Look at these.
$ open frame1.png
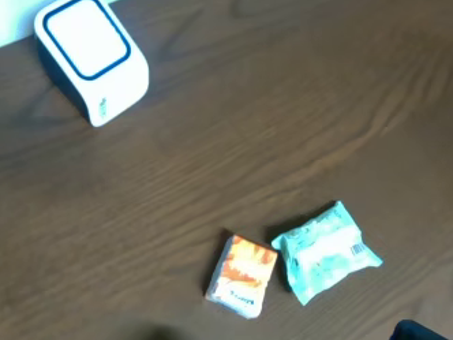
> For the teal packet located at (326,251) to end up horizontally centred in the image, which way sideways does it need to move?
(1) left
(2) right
(1) left
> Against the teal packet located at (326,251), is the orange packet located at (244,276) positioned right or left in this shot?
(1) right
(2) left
(2) left
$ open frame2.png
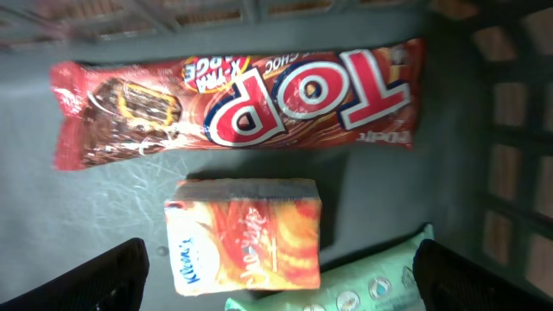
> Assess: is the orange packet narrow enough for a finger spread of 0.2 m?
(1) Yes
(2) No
(1) Yes
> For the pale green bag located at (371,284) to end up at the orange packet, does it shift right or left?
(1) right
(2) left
(2) left
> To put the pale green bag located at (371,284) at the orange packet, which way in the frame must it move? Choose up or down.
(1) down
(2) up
(2) up
